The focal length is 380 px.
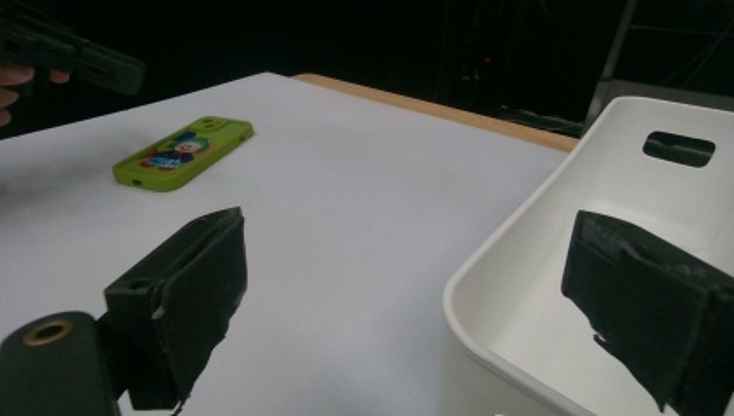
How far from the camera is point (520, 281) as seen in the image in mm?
211

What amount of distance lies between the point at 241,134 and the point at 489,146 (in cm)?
28.6

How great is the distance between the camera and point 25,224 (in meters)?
0.309

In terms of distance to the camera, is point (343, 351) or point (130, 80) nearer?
point (343, 351)

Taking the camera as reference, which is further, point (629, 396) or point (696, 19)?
point (696, 19)

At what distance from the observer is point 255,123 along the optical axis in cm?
48.6

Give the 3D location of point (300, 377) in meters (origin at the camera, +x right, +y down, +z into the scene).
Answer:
(-0.035, 0.090, 0.199)

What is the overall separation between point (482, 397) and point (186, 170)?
340 mm

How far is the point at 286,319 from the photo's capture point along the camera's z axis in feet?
0.755

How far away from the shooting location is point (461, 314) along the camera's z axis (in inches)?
5.45

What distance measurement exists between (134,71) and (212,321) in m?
0.308

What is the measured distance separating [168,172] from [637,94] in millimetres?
1651

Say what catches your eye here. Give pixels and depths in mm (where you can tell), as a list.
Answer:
- bin [511, 278]
- case [182, 149]: 398 mm

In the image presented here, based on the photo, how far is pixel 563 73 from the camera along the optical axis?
1929mm

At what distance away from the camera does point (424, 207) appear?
32.9cm

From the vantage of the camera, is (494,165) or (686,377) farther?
(494,165)

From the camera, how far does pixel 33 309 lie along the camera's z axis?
0.777 feet

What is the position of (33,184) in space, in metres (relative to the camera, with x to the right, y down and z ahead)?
(-0.323, -0.022, 0.362)
